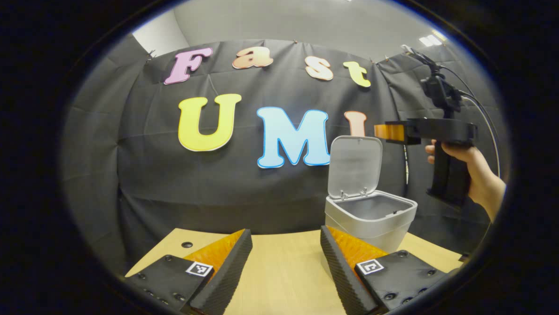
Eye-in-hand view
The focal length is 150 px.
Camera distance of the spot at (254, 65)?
706 millimeters
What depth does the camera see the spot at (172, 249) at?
420 millimeters
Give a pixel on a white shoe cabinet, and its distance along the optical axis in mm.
white shoe cabinet not visible
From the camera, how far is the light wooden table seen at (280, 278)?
345 millimeters
